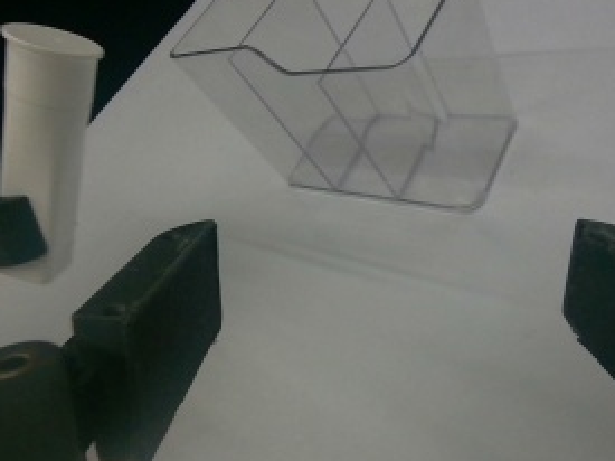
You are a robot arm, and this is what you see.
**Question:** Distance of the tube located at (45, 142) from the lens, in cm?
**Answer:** 16.4

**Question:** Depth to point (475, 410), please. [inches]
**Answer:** 6.6

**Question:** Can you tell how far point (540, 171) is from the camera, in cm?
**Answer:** 20.6

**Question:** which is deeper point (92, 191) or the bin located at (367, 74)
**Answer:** point (92, 191)

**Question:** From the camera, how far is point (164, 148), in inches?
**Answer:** 16.5

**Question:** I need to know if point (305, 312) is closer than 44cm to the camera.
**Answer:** yes

